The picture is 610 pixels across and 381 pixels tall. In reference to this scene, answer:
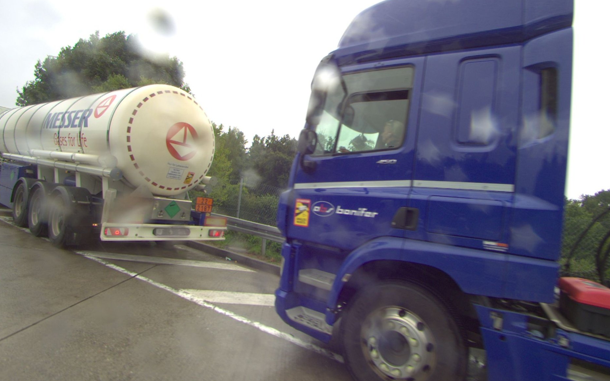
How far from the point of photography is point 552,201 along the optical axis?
2119mm

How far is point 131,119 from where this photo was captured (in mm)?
5451

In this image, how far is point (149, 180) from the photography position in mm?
5782

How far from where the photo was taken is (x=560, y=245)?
2.05 m

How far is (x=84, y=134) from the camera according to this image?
6.15 metres

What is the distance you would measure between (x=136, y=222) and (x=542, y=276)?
5372 mm

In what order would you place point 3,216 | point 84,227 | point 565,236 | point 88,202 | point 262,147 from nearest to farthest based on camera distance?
point 565,236, point 84,227, point 88,202, point 3,216, point 262,147

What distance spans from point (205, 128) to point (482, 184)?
5.46 meters

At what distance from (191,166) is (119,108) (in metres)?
1.52

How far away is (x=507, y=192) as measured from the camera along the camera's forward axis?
2276 mm

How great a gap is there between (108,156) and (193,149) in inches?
56.0

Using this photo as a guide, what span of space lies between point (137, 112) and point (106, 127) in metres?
0.64

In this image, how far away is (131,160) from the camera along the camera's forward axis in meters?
5.56

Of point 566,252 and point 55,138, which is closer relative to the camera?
point 566,252

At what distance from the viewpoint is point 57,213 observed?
6.22m

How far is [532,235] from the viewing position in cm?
214

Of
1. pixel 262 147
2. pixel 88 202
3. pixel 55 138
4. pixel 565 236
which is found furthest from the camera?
pixel 262 147

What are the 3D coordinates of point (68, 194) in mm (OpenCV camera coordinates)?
(-4412, 66, 5998)

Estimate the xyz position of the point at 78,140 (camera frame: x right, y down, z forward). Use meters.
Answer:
(-4.45, -0.95, 6.34)

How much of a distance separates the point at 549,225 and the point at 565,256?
0.20m

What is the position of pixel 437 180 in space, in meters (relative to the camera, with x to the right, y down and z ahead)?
(0.99, -0.07, 2.44)

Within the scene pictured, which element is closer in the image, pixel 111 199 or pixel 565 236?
pixel 565 236

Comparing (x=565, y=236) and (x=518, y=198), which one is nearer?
(x=565, y=236)
